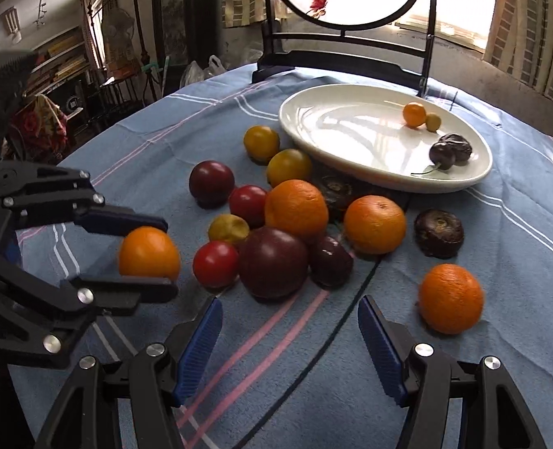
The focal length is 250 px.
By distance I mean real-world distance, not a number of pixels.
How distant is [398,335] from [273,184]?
0.504 feet

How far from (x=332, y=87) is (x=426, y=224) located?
0.27 meters

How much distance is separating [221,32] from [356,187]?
1.67m

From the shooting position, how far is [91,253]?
0.18 metres

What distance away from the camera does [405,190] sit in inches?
7.22

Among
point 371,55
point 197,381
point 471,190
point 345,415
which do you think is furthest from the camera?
point 371,55

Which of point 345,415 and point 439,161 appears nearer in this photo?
point 345,415

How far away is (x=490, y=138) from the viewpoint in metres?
0.29

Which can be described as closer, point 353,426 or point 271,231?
point 353,426

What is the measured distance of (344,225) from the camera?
16.7 cm

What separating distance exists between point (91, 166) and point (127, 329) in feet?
0.98

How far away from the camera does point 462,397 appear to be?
52 millimetres

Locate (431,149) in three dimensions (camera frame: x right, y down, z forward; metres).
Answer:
(0.161, -0.081, 0.222)

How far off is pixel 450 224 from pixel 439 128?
8.33 inches

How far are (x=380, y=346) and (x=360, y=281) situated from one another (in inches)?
2.94

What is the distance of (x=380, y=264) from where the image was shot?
0.16 metres

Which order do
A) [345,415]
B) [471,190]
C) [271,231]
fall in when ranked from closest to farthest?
[345,415] < [271,231] < [471,190]

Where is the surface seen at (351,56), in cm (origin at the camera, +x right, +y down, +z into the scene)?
(14.2, -33.5, 40.4)

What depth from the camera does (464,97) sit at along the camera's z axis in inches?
16.41

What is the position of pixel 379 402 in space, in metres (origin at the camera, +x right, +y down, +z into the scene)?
(0.052, 0.093, 0.099)

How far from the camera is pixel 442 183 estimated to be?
16.1 cm

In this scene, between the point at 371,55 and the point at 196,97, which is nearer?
the point at 196,97

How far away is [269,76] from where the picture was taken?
51.0cm
